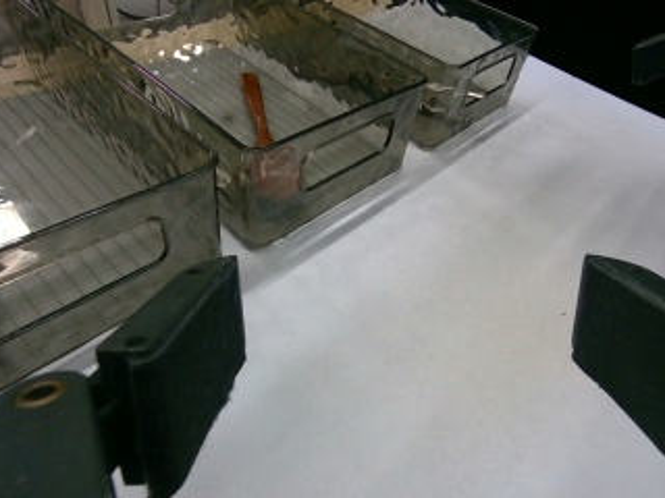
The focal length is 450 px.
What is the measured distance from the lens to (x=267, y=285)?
0.879 feet

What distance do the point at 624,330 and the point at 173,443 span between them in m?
0.08

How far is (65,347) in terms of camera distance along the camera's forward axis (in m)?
0.22

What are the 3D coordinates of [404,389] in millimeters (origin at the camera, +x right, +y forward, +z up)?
(37, 231, -73)

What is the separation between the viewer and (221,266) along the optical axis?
95mm

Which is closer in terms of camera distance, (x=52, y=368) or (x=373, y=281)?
(x=52, y=368)

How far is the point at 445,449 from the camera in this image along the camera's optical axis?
0.696 ft

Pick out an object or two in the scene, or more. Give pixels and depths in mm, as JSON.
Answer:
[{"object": "red-brown spoon", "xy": [260, 115], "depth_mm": 369}]

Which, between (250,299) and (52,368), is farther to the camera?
(250,299)

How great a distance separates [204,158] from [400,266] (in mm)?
134

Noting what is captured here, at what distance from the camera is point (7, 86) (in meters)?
0.37

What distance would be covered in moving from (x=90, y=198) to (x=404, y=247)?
202mm

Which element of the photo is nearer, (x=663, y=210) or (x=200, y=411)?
(x=200, y=411)

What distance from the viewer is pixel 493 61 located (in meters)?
0.36

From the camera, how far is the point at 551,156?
0.40m

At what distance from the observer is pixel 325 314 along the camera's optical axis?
259mm

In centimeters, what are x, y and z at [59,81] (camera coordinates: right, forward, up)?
(-19.3, 33.8, 11.9)

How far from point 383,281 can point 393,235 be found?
0.136ft
